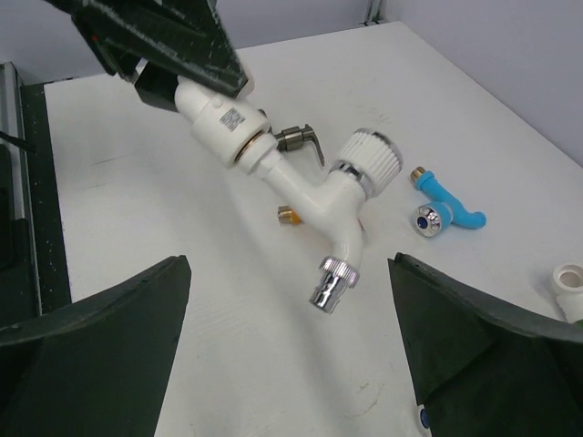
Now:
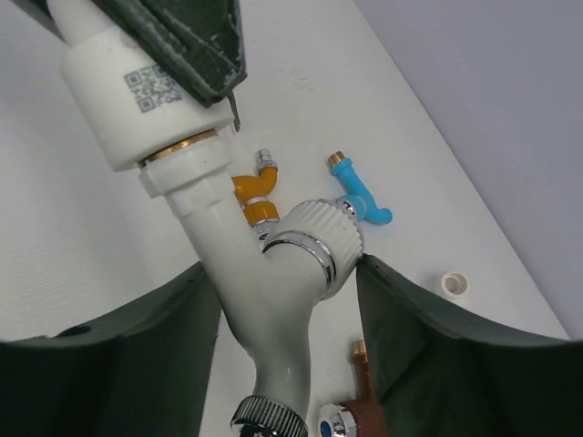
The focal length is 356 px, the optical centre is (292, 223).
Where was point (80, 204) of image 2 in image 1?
[209, 232]
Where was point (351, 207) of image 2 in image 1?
[434, 212]
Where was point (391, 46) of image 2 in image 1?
[469, 69]
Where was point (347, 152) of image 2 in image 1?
[427, 167]
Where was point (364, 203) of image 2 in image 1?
[449, 208]
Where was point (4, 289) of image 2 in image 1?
hidden
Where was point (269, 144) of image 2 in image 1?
hidden
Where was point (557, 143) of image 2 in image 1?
out of view
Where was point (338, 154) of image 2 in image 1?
[418, 169]
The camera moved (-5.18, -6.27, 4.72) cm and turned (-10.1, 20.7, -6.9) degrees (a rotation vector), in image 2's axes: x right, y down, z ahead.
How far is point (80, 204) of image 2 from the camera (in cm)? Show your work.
In image 1: (209, 232)
Lens distortion: small
Corrected for the turn = (209, 232) rotated by (10.1, -20.7, 6.9) degrees = (54, 143)
Parallax in y = 143 - 204 = -61 px
Pixels from centre = 143 - 223 = -80 px
Depth = (focal length * move down - pixels from centre * move ahead) / parallax = (356 * (-6.27) - (-80) * 4.72) / (-61) = (-2232.12 - (-377.6)) / (-61) = -1854.52 / (-61) = 30.4 cm
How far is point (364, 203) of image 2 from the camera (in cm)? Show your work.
In image 1: (449, 208)
Lens distortion: small
Corrected for the turn = (449, 208) rotated by (10.1, -20.7, 6.9) degrees = (317, 158)
Parallax in x = 317 - 364 = -47 px
Pixels from centre = 317 - 292 = 25 px
Depth = (focal length * move right - pixels from centre * move ahead) / parallax = (356 * (-5.18) - 25 * 4.72) / (-47) = (-1844.08 - 118) / (-47) = -1962.08 / (-47) = 41.7 cm
